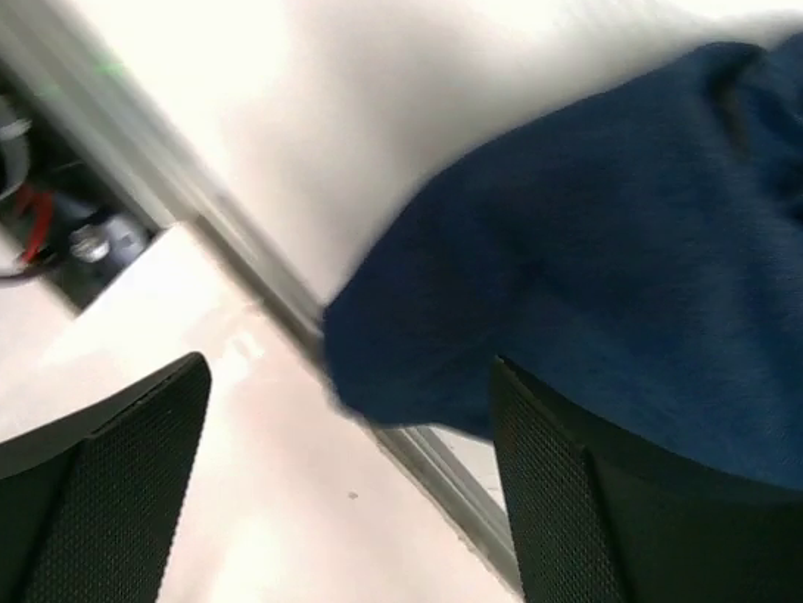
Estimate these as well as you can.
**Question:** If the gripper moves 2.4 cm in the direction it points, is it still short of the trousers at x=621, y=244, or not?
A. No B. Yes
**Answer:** B

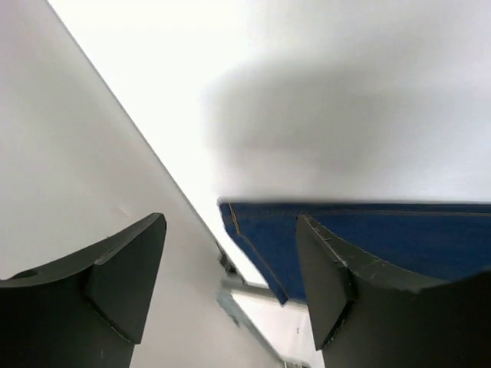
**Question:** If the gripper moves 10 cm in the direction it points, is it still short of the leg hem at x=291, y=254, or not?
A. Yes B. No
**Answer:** B

